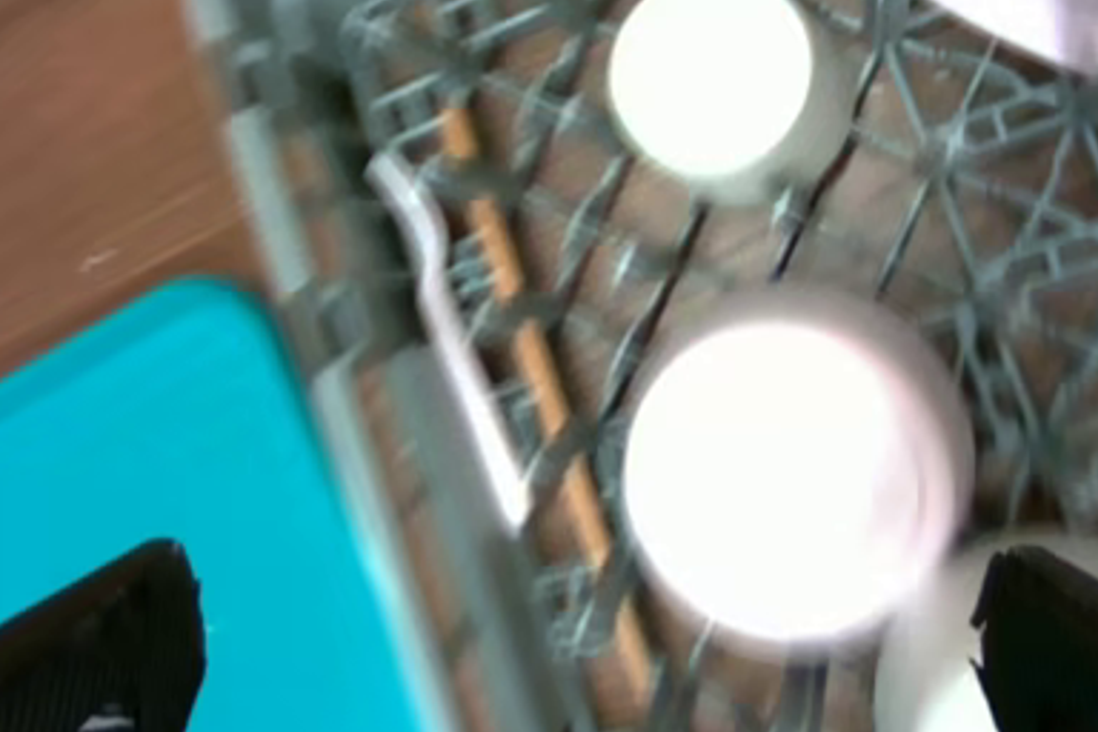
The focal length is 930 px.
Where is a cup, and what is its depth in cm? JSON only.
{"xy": [713, 72], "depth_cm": 25.8}
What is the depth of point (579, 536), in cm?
38.0
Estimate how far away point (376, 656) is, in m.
0.418
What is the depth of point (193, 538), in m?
0.447
